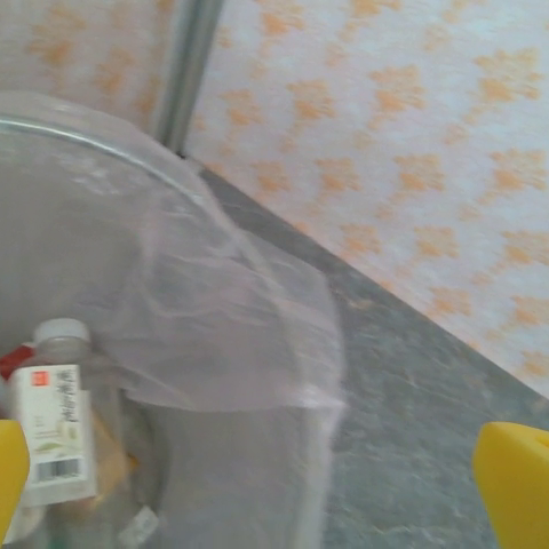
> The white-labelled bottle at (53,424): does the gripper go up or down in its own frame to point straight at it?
down
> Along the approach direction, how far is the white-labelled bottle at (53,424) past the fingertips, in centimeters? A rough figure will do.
15 centimeters
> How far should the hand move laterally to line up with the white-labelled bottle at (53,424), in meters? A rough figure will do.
0.13 meters left
